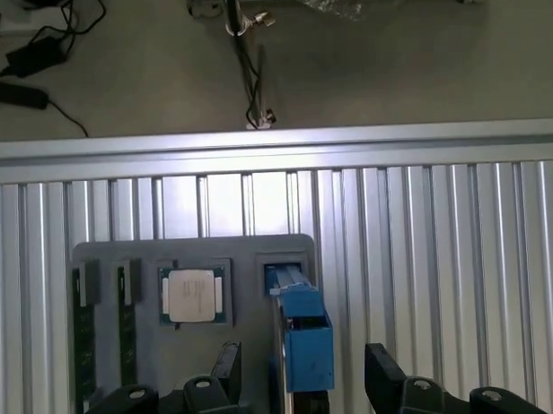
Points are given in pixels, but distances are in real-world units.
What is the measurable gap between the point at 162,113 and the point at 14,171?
0.913 m

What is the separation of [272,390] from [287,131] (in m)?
0.222

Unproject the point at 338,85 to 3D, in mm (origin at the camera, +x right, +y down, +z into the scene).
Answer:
(204, -398, 1163)

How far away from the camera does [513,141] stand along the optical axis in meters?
0.315

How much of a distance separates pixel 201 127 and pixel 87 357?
967 millimetres

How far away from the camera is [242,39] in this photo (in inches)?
15.92

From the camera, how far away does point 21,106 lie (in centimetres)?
115.8

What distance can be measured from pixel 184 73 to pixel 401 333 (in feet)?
3.653

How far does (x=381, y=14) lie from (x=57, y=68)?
109.3 centimetres

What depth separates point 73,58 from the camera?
3.844 ft

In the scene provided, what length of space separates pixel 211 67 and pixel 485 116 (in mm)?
923

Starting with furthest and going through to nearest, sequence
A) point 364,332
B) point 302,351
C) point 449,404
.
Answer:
point 364,332
point 302,351
point 449,404

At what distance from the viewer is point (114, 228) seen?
0.308m

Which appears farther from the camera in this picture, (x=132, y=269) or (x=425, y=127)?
(x=425, y=127)

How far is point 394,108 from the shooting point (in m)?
1.162

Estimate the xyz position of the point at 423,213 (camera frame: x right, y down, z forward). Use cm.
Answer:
(12.9, 0.6, 31.0)

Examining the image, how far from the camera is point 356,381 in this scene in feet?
0.983

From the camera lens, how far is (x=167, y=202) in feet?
1.011

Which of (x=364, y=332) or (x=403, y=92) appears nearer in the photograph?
(x=364, y=332)

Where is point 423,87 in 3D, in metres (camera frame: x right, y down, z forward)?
(0.485, -0.396, 1.170)

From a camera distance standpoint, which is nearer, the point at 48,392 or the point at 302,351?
the point at 302,351

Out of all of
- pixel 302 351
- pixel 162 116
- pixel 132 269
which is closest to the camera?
pixel 302 351

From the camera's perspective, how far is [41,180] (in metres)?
0.307
